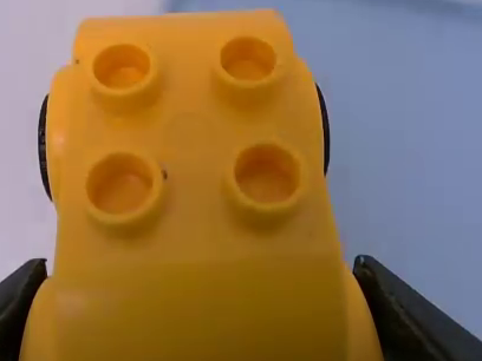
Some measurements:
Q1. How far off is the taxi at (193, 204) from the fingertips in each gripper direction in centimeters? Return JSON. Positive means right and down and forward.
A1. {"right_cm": -0.2, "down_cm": -3.0, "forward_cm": -1.3}

